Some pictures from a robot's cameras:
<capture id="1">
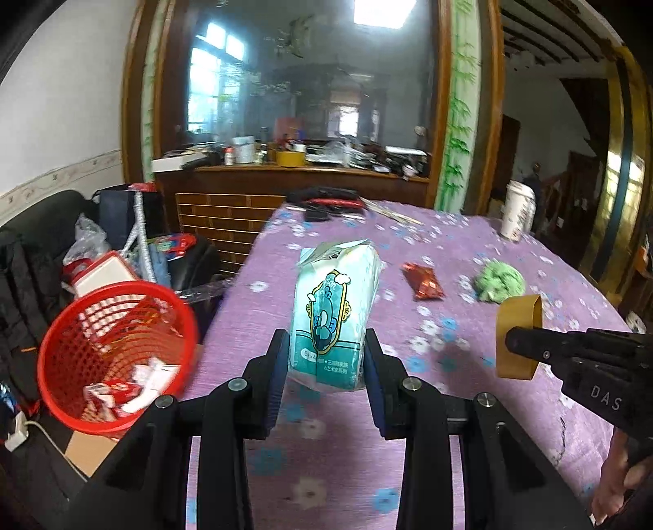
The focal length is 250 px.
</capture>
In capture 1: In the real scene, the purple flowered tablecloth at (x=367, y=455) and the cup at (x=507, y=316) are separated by 15.2 cm, point to point.
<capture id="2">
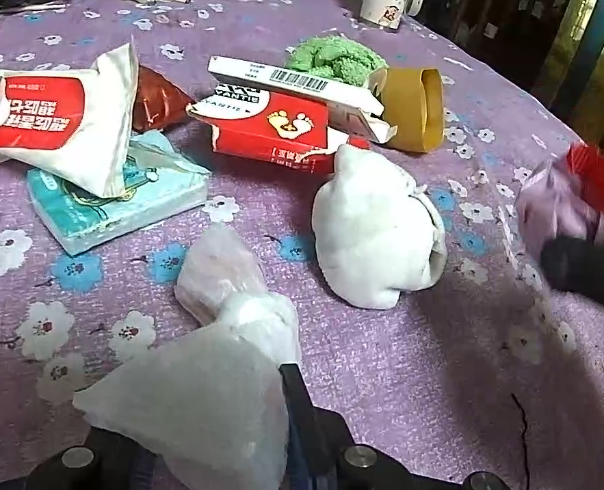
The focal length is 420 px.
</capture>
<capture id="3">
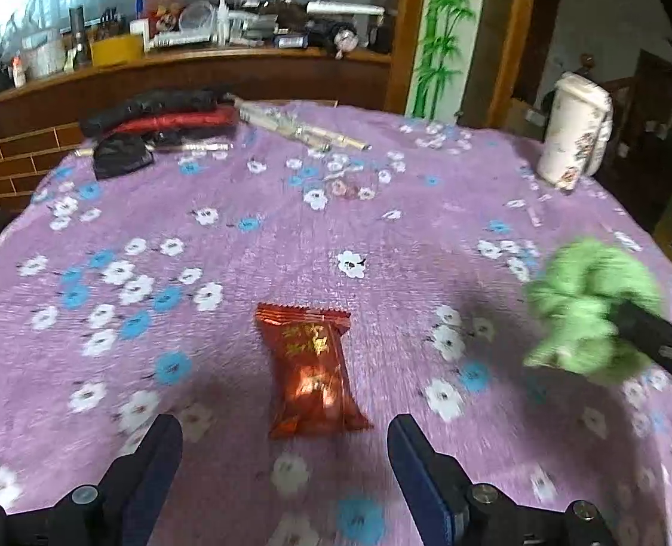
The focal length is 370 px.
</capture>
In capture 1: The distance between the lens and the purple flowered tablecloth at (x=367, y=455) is 15.7 cm.
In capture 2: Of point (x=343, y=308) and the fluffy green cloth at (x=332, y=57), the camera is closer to point (x=343, y=308).
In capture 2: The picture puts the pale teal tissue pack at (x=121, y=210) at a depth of 16.4 cm.
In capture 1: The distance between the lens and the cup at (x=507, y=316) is 14.9 cm.
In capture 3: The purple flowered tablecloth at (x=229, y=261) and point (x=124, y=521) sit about 21.4 cm from each other.
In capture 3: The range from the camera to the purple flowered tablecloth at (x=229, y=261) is 25.6 cm.
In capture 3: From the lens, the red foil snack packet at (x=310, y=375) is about 16.6 cm away.
